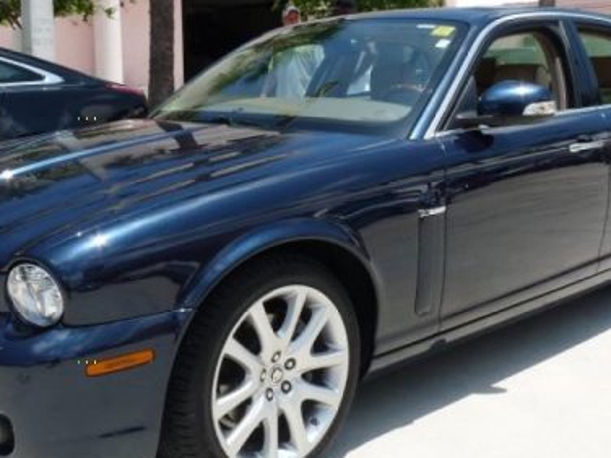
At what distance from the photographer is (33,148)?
337 centimetres

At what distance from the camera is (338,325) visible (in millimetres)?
2900

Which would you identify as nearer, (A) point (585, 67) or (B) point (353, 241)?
(B) point (353, 241)

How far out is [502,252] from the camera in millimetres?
3443

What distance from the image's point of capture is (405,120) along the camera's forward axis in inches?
128

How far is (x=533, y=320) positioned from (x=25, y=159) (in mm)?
2566

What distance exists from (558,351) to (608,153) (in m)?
0.89

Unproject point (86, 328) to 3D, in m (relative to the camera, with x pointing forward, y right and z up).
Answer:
(2.35, -0.56, -0.26)

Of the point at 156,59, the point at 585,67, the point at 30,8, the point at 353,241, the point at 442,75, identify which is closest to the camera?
the point at 353,241

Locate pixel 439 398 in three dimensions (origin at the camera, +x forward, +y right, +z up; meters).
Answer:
(3.57, 0.51, -0.65)

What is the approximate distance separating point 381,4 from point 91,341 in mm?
14505

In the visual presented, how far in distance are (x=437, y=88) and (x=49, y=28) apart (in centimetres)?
662

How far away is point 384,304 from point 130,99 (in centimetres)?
359

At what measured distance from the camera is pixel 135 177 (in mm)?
2770

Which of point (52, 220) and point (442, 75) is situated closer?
point (52, 220)

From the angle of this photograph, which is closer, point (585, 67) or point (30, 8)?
point (585, 67)

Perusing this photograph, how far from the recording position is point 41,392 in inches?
91.0

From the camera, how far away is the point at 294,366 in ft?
9.20

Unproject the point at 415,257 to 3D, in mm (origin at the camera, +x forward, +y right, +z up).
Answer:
(3082, 364, -93)

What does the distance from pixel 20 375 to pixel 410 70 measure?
6.25ft

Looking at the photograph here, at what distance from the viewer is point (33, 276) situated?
237 cm

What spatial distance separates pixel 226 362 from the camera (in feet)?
8.80

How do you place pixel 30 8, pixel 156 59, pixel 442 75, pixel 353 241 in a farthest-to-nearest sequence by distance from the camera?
pixel 156 59
pixel 30 8
pixel 442 75
pixel 353 241
